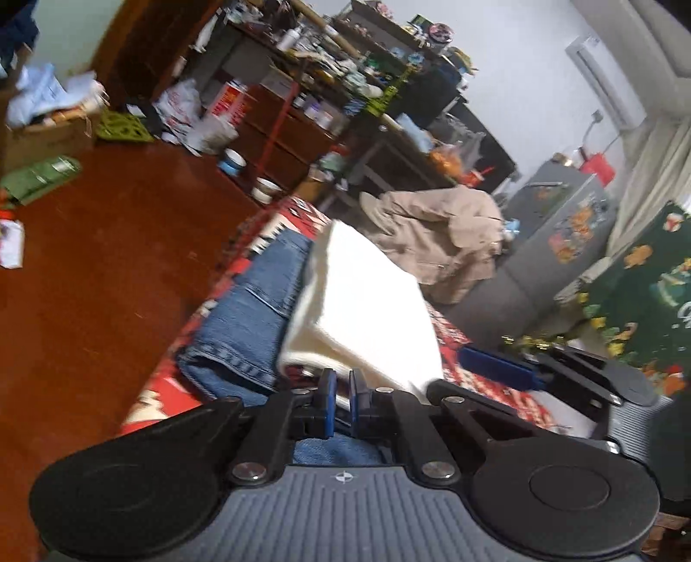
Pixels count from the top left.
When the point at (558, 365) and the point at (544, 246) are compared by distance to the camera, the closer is the point at (558, 365).
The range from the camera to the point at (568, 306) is 1.49 m.
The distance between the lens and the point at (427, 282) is 1.11 m.
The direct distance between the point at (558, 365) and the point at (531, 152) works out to 2.23 m.
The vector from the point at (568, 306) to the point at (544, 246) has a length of 0.37 m.
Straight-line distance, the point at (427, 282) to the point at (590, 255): 1.25 m.
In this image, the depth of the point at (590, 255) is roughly 1.48 m.
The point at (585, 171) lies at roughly 1.36 m from the camera.
